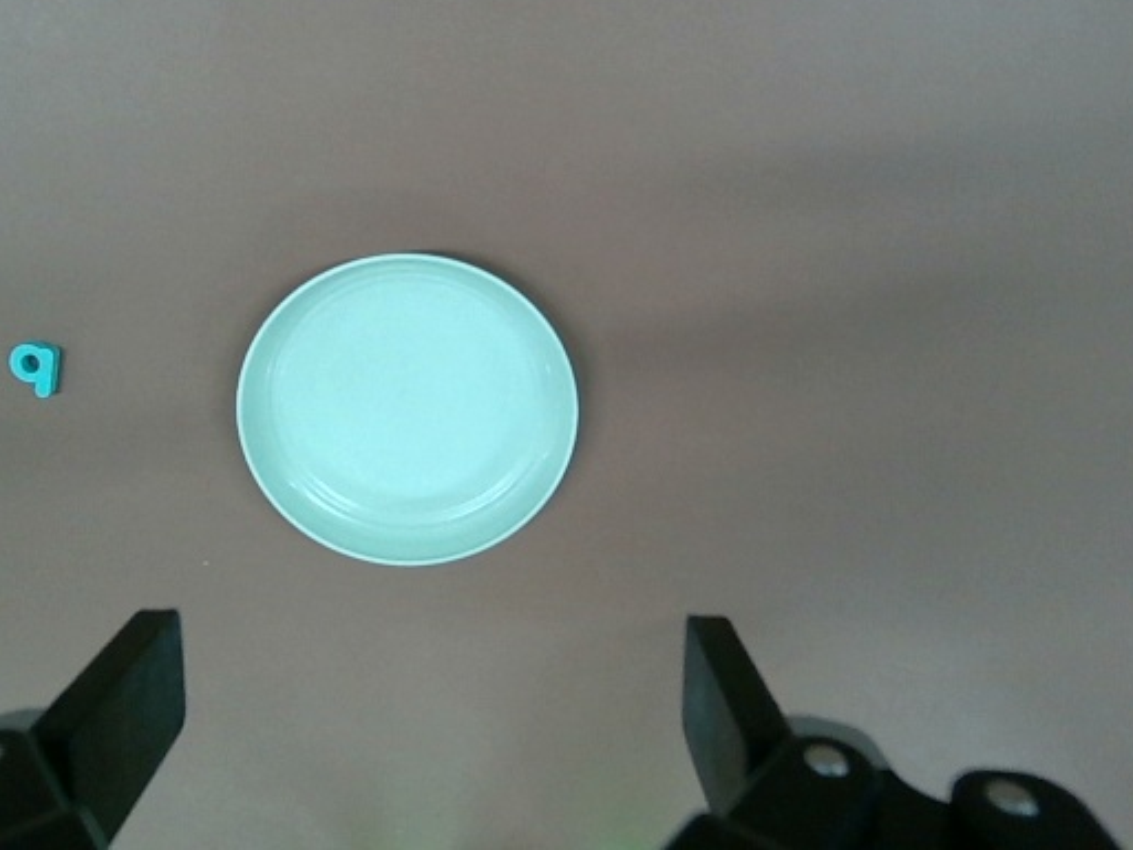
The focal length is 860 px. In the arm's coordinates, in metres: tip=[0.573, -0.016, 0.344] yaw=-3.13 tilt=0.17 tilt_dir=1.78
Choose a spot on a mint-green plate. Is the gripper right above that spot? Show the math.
Mint-green plate: at (407, 387)
Where the gripper would land: (451, 268)
Error right in the picture ≈ -0.029 m
Error up in the picture ≈ -0.079 m
Picture right, in the arm's axes = (cos(yaw), sin(yaw)) = (cos(-3.13), sin(-3.13)) = (-1.000, -0.012)
Picture up, in the arm's axes = (-sin(yaw), cos(yaw)) = (0.012, -1.000)
Move = error right · picture right + error up · picture up = -0.029 · (-1.000, -0.012) + (-0.079) · (0.012, -1.000) = (0.028, 0.079) m
Target = tip + move = (0.573, -0.016) + (0.028, 0.079) = (0.601, 0.063) m
Length of the move = √(0.028² + 0.079²) = 0.084 m
Lined up (within 0.02 m)? 0.084 ≥ 0.02, so no
